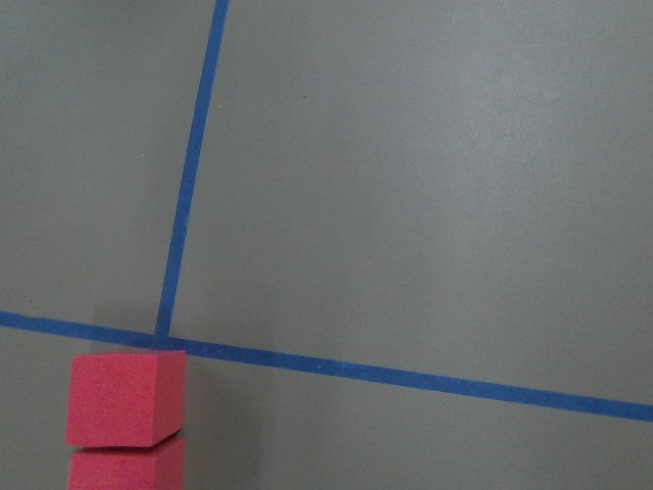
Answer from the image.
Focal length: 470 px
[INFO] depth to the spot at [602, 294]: 307 mm.
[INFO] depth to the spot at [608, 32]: 338 mm.
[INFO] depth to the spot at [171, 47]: 356 mm.
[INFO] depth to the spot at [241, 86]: 347 mm.
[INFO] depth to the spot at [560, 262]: 312 mm.
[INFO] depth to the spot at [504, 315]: 308 mm.
